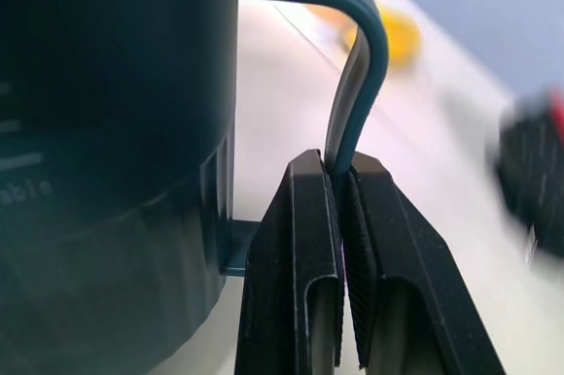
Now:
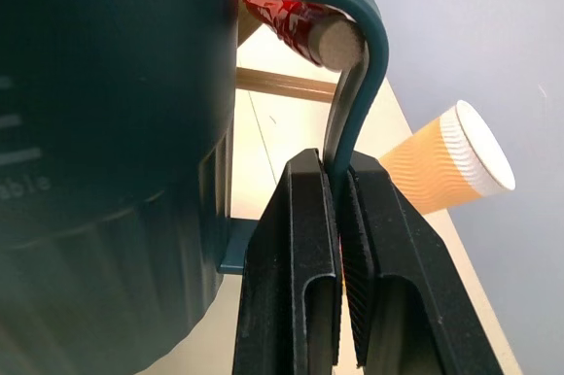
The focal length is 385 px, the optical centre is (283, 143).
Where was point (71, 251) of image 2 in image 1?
on the gripper
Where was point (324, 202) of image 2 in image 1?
on the gripper
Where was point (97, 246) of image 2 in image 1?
on the gripper
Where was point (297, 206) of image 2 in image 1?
on the gripper
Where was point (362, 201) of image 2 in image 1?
on the gripper
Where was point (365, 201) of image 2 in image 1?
on the gripper
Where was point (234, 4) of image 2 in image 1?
on the gripper
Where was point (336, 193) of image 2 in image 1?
on the gripper
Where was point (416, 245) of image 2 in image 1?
on the gripper
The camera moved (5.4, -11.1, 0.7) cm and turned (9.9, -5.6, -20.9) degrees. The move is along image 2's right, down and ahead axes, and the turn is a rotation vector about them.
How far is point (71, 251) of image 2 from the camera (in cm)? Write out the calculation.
In image 1: it moves with the camera, so can't triangulate
Depth by eye ≈ 6.9 cm
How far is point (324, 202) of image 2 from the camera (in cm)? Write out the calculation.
In image 1: it moves with the camera, so can't triangulate
Depth by eye ≈ 6.9 cm
